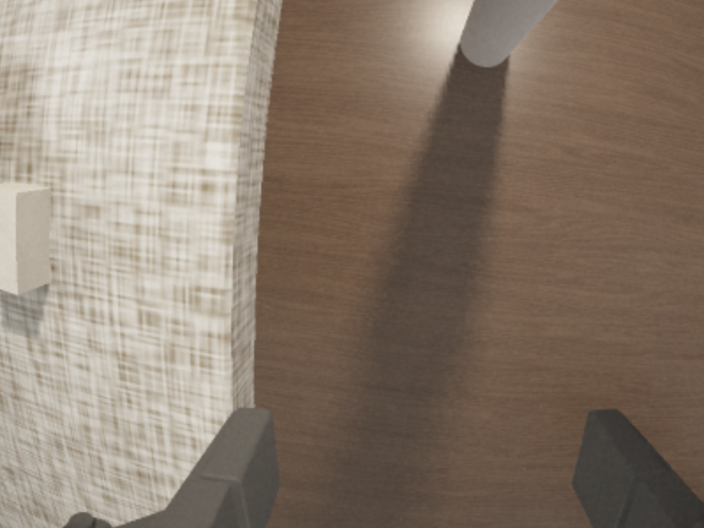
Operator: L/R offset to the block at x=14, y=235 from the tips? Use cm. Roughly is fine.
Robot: left 14
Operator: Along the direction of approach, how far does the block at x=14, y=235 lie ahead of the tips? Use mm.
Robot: 34
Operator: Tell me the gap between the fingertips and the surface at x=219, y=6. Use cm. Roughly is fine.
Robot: 14
